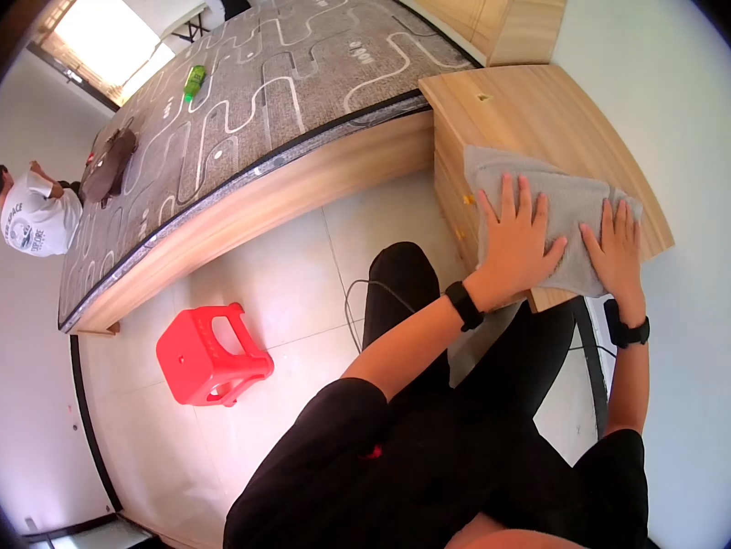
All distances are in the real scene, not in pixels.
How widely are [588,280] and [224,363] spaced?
0.90 metres

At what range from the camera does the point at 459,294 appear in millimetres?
317

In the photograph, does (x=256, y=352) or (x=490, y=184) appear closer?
(x=490, y=184)

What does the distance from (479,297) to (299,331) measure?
2.296 ft

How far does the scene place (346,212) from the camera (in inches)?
37.32

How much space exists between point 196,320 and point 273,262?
0.35 meters

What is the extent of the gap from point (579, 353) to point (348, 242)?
33.20 inches

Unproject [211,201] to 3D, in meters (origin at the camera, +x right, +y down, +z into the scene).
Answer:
(-0.363, -0.177, 0.581)

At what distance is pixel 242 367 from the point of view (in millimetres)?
815

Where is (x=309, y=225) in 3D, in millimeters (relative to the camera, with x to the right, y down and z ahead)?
(-196, -172, 958)

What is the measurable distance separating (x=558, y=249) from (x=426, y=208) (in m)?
0.68

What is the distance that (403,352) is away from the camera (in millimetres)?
334

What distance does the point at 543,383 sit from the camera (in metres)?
0.48

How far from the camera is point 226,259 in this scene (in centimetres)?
101.6

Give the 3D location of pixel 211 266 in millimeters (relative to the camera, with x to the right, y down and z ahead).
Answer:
(-625, -42, 1023)

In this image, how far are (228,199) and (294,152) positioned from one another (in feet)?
0.78

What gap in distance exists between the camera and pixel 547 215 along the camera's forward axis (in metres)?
0.32

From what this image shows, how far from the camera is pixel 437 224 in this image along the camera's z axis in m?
0.96

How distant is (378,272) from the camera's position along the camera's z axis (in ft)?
1.92

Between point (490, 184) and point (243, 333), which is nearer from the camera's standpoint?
point (490, 184)
